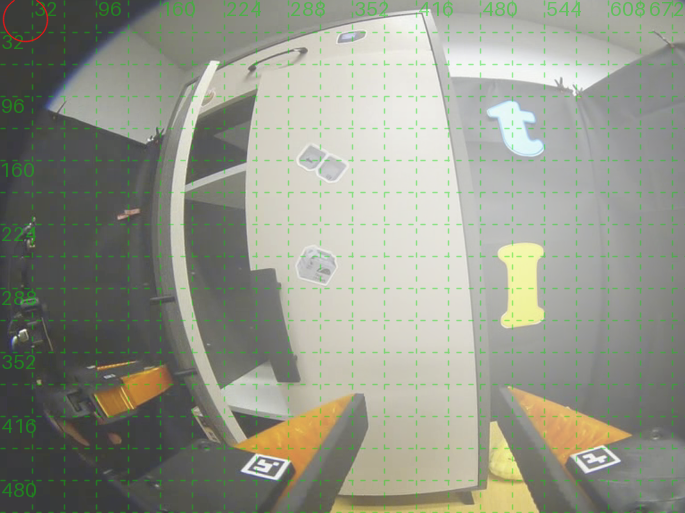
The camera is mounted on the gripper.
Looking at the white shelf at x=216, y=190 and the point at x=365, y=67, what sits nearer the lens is the point at x=365, y=67.
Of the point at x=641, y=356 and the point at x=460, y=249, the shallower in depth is the point at x=460, y=249.
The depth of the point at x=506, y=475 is 36.6cm.
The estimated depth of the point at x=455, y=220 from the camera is 28.5cm.
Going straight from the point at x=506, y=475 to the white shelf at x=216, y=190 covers 90.0cm.
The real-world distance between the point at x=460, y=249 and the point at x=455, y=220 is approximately 3.7cm.
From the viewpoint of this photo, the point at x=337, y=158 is 31.8cm away.
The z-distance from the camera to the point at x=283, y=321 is 30.0cm.
